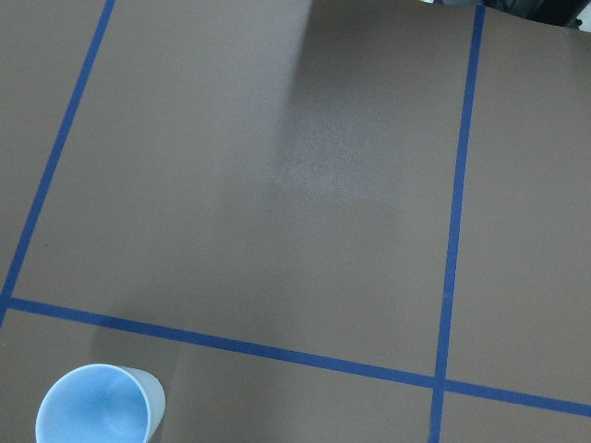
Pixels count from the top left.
**Question:** Is distance camera to the spot at pixel (276, 341) smaller than 62 centimetres? True or false?
**Answer:** true

**Question:** Tell me the distance from the camera to the spot at pixel (548, 17).
**Answer:** 51.7 centimetres

**Question:** distance from camera to the spot at pixel (222, 326)?
**Answer:** 38.7 centimetres

